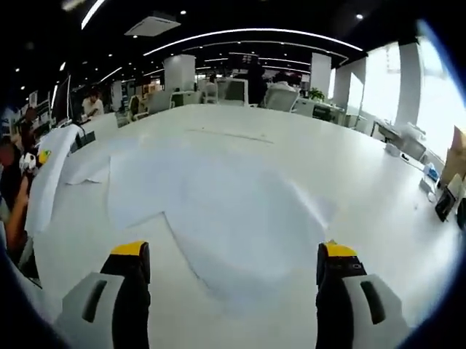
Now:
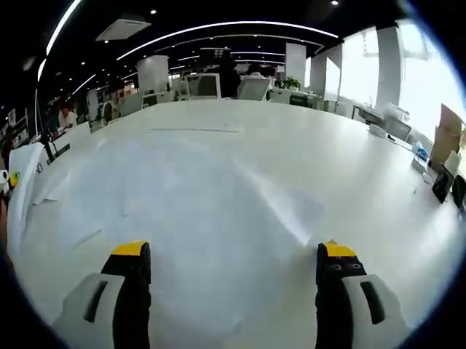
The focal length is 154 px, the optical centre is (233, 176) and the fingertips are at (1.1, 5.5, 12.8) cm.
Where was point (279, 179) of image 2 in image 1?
[305, 187]
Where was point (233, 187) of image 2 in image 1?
[263, 191]
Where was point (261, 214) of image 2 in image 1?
[287, 214]
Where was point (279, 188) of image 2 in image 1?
[305, 194]
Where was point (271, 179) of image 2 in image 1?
[300, 185]
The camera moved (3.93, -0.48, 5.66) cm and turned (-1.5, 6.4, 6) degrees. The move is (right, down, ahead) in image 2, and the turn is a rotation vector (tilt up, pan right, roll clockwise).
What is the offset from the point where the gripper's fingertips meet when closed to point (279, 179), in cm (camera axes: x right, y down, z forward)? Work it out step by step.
Same point in image 1: (305, 187)
Lens distortion: small
With the camera's turn undone = (305, 187) rotated by (1.5, -6.4, -6) degrees = (285, 176)
Disparity in x = 285 - 279 = 6 px, too small to triangulate
Estimated depth ~ 19.0 cm
Right of the camera ~ 5.9 cm
Down from the camera ~ 0.4 cm
From the fingertips = (right, down, depth) - fingertips = (5.9, 0.4, 19.0) - (1.1, 5.5, 12.8) = (4.8, -5.1, 6.2) cm
Between the fingers? no
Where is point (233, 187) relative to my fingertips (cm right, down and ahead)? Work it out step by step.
Same point in image 1: (263, 191)
Lens distortion: too large to triangulate
Estimated depth ~ 17.8 cm
Right of the camera = (x - centre x) * depth / focal length = (233 - 233) * 17.8 / 154 = 0.0 cm
Down from the camera = (y - centre y) * depth / focal length = (187 - 176) * 17.8 / 154 = 1.3 cm
From the fingertips = (right, down, depth) - fingertips = (0.0, 1.3, 17.8) - (1.1, 5.5, 12.8) = (-1.1, -4.2, 5.0) cm
Between the fingers? no
